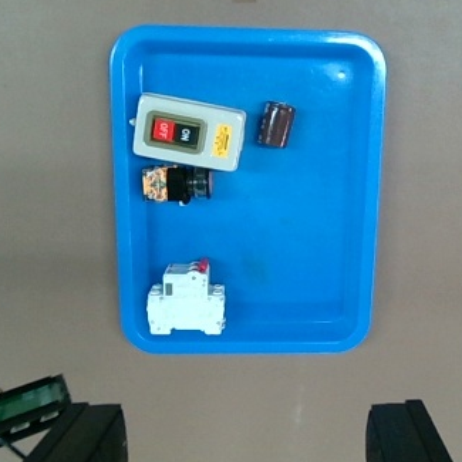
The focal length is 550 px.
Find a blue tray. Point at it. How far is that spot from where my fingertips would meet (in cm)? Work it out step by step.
Where the fingertips would meet: at (247, 432), depth ≈ 16.4 cm
Blue tray: at (285, 231), depth ≈ 59.2 cm
Ahead = object depth - fingertip depth = 59.2 - 16.4 = 42.8 cm
Right of the fingertips ≈ 1.4 cm
Down from the fingertips ≈ -5.4 cm
Total distance = sqrt(ahead^2 + right^2 + down^2) = sqrt(42.8^2 + 1.4^2 + (-5.4)^2) = 43.2 cm
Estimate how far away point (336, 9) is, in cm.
54.0
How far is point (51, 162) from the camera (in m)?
0.559
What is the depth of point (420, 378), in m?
0.645
